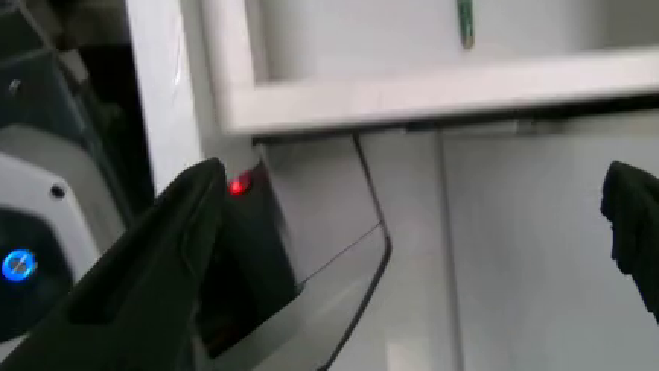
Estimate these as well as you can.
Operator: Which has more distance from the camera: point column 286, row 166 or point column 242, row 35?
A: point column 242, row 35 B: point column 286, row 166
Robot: B
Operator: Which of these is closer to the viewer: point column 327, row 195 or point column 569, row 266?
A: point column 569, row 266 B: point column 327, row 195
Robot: A
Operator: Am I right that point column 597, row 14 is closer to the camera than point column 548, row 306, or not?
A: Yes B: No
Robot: A
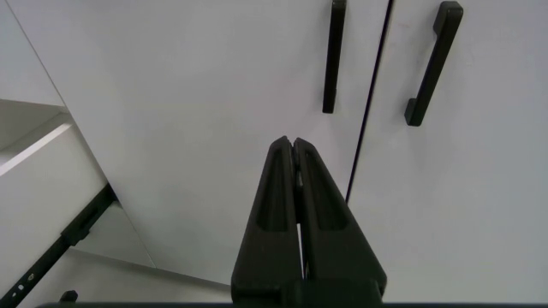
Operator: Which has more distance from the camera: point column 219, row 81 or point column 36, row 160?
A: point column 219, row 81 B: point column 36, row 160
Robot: B
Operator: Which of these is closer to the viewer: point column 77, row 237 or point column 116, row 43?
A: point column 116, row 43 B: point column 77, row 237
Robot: A
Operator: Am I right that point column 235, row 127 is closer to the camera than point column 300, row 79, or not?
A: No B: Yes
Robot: A
